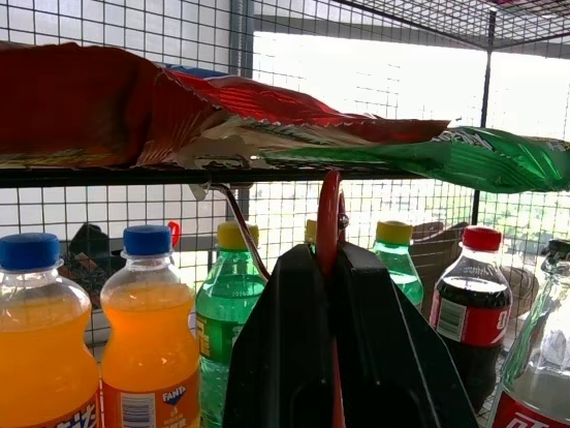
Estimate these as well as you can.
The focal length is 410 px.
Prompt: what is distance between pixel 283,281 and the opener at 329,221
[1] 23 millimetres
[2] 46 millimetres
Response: 1

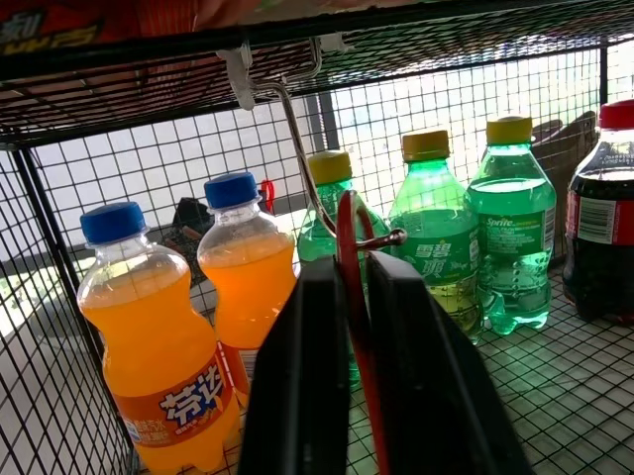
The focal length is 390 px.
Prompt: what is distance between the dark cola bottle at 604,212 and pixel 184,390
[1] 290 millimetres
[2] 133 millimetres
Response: 1

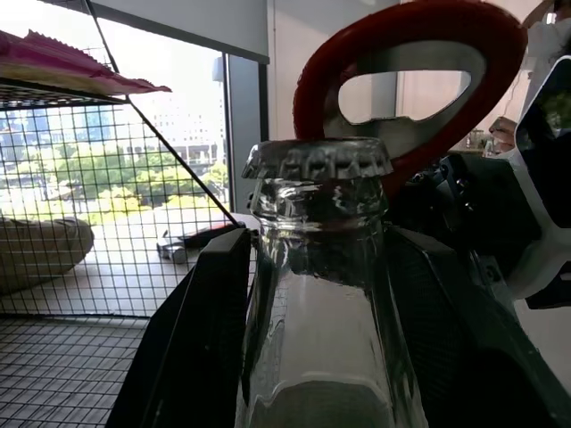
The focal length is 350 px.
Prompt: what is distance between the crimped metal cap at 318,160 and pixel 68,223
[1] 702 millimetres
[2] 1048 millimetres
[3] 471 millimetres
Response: 3

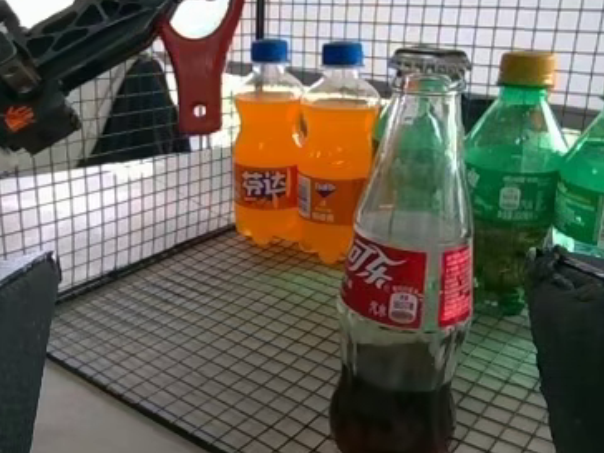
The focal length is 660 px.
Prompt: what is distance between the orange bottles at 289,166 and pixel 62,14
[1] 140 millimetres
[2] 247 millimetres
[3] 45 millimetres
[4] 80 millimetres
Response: 2

